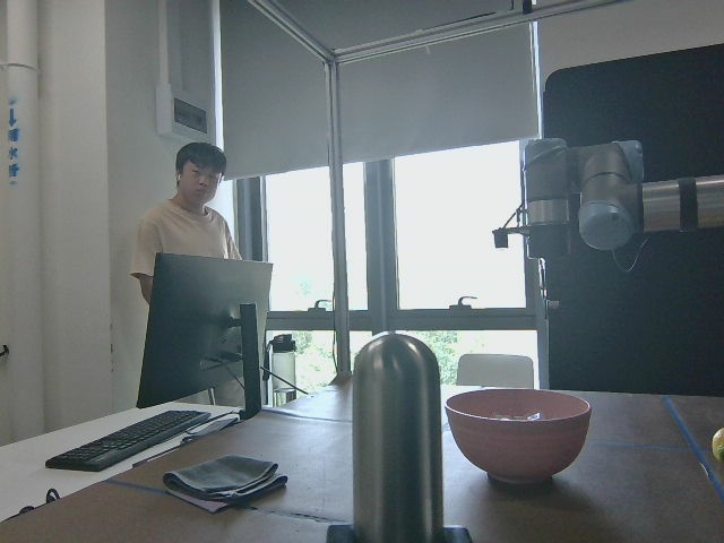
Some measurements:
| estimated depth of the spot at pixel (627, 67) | 2.26m |
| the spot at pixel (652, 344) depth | 2.16m |
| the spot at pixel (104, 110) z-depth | 2.36m |
